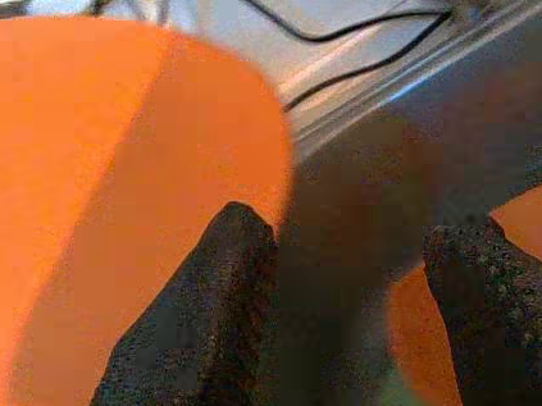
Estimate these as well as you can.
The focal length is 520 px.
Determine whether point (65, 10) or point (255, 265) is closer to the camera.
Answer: point (255, 265)
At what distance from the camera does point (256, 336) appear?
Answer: 3.2 inches
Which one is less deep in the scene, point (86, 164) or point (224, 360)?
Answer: point (224, 360)
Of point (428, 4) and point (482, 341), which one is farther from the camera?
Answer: point (428, 4)
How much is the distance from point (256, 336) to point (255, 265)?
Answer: 0.4 inches
